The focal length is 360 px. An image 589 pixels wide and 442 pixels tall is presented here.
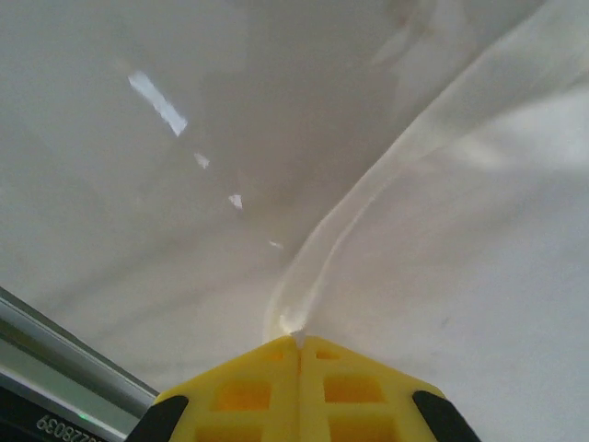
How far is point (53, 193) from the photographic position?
96mm

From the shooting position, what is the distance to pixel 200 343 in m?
0.127

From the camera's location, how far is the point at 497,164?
90 mm

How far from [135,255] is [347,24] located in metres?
0.084

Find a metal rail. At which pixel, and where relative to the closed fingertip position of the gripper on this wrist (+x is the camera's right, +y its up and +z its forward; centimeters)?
(55, 350), offset (-8.9, -1.3, 3.8)

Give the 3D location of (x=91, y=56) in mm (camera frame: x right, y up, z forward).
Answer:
(-45, 36, 78)

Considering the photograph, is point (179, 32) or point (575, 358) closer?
point (179, 32)

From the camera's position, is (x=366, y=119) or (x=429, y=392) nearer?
(x=429, y=392)

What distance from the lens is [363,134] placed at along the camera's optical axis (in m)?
0.087

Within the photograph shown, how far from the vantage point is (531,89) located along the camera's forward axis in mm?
81

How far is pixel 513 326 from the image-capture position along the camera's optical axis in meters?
0.119

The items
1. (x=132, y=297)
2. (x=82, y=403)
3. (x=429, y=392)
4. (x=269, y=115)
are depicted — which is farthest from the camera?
(x=82, y=403)

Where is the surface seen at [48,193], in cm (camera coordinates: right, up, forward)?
(-6.6, 0.7, 9.6)

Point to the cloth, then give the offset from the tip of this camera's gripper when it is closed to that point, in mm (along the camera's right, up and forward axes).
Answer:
[460, 276], offset (49, 18, 16)

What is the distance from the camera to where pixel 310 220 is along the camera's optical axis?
100mm

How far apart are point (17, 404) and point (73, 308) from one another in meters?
0.070

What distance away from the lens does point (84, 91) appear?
0.082m

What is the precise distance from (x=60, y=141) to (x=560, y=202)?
130 millimetres
